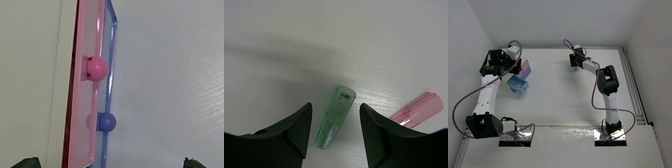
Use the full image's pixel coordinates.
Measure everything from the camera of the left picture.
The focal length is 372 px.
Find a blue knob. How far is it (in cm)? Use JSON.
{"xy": [107, 121], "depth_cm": 34.7}
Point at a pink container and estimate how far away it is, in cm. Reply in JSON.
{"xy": [83, 83], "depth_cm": 25.3}
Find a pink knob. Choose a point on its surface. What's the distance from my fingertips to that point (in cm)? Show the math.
Where the fingertips would meet: pixel (107, 167), depth ≈ 14.9 cm
Pink knob: pixel (96, 69), depth ≈ 26.9 cm
Forward = object depth − fingertip depth = 26.9 − 14.9 = 12.0 cm
Right of the fingertips ≈ -1.3 cm
Down from the fingertips ≈ -5.6 cm
Distance = √(forward² + right² + down²) = √(12.0² + (-1.3)² + (-5.6)²) = 13.3 cm
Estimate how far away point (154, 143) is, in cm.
38.6
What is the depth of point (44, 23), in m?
0.239
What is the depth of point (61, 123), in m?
0.235
